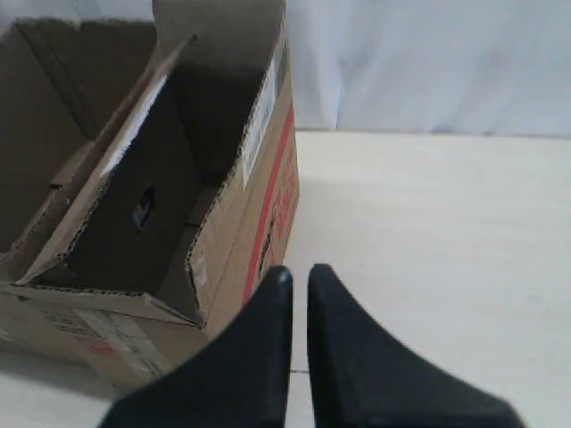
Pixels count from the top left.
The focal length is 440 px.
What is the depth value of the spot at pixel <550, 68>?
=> 0.530 m.
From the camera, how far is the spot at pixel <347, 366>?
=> 0.068 m.
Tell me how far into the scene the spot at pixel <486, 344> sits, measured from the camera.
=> 0.431 m.
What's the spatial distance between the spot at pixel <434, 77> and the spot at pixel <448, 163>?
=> 0.116 m.
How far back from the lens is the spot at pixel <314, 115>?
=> 0.648 m.
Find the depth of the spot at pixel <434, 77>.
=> 0.566 m.
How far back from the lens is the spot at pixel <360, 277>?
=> 0.494 m.
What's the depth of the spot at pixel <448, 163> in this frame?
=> 0.594 m.
